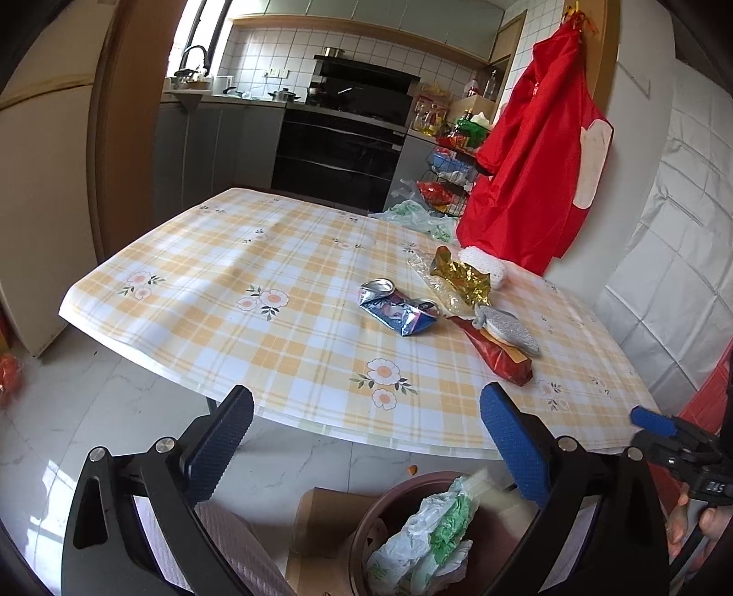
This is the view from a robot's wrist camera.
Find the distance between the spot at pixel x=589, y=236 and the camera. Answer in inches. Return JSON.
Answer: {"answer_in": 26.4}
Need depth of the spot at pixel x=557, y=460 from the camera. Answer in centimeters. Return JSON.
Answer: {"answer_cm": 5.8}
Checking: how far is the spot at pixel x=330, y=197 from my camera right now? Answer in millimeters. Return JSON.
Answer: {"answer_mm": 2064}
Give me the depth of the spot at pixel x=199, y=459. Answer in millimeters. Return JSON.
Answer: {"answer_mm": 62}
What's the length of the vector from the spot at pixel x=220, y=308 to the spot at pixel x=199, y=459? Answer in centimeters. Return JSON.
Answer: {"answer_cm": 29.1}
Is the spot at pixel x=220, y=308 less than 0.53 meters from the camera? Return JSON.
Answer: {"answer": true}
